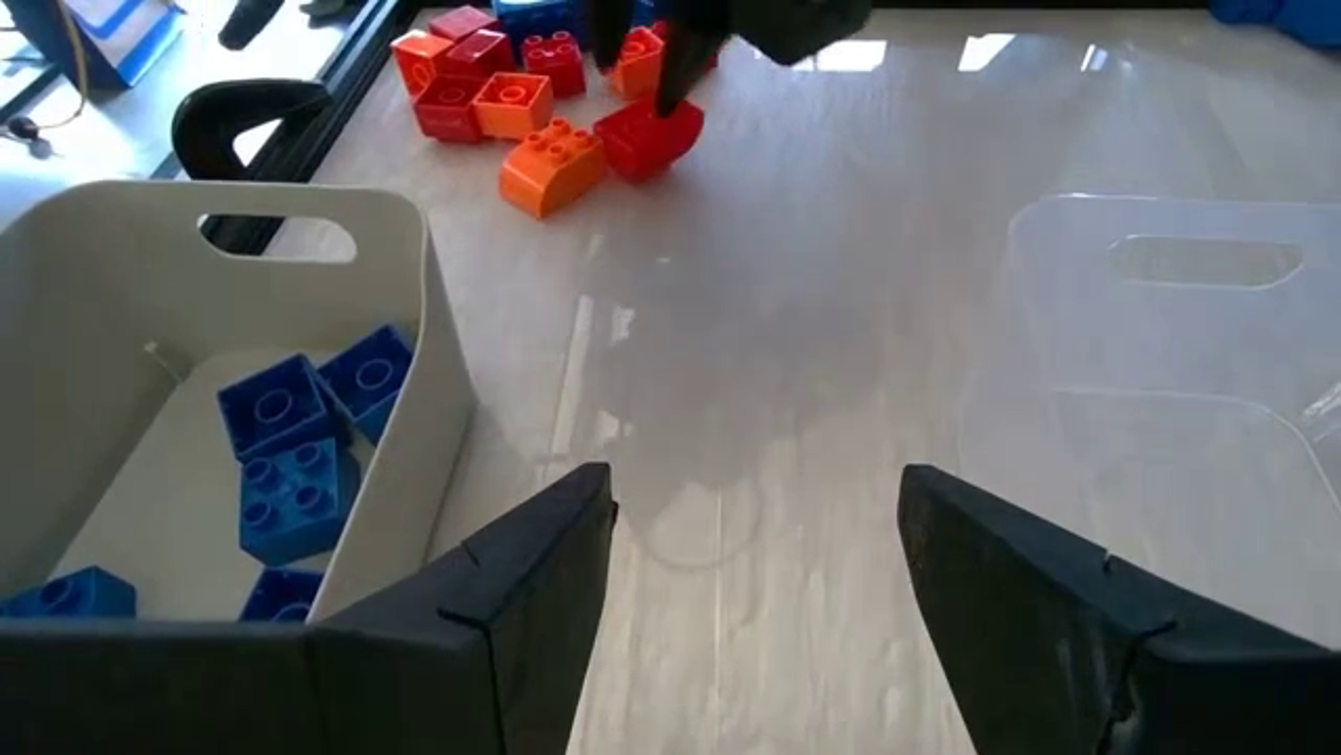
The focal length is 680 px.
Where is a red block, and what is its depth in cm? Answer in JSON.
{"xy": [650, 139], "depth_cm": 32.9}
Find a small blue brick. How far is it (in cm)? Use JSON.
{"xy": [300, 483], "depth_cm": 22.2}
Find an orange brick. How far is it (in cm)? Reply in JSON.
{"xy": [552, 170], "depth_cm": 32.1}
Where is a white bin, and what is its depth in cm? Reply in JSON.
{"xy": [147, 317], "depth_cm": 25.4}
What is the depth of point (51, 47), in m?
2.050
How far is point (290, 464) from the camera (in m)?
0.226
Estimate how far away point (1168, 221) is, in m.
0.203
